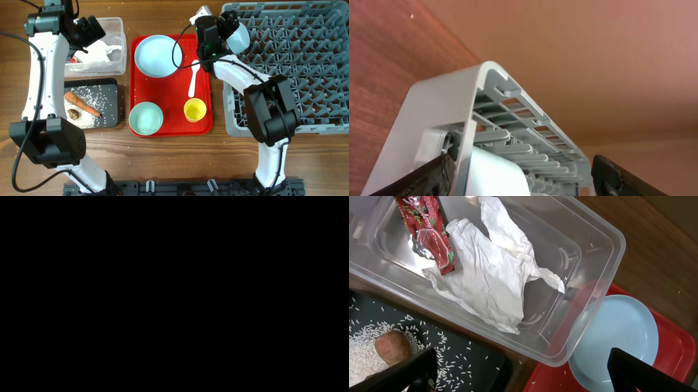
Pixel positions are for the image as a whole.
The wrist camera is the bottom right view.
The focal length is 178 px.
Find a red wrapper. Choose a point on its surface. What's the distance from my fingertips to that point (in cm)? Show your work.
Where the fingertips would meet: at (522, 357), depth ~ 9.5 cm
Red wrapper: at (430, 233), depth ~ 25.2 cm
Ahead = object depth - fingertip depth = 25.2 - 9.5 = 15.7 cm
Right of the fingertips ~ -13.2 cm
Down from the fingertips ~ -12.1 cm
Total distance = sqrt(ahead**2 + right**2 + down**2) = sqrt(15.7**2 + (-13.2)**2 + (-12.1)**2) = 23.8 cm
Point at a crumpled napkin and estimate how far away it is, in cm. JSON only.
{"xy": [490, 272], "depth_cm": 27.2}
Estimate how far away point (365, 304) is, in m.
0.258
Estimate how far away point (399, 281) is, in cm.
26.1
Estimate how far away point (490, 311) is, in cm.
24.6
